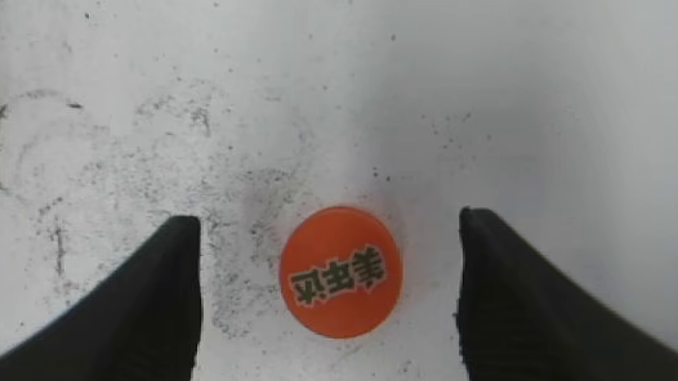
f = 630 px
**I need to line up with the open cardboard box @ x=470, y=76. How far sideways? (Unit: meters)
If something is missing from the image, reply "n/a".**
n/a

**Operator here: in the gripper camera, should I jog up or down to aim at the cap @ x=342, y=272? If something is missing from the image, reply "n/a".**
down

